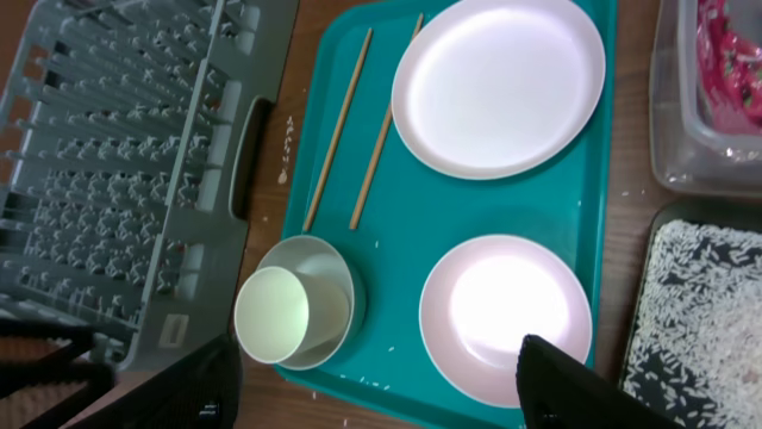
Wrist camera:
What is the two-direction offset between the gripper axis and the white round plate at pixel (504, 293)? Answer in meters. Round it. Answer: 0.10 to the right, 0.11 down
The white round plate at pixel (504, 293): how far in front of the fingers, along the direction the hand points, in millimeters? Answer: 180
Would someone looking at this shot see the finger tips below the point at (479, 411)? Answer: no
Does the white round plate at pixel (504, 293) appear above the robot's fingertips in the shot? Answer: yes
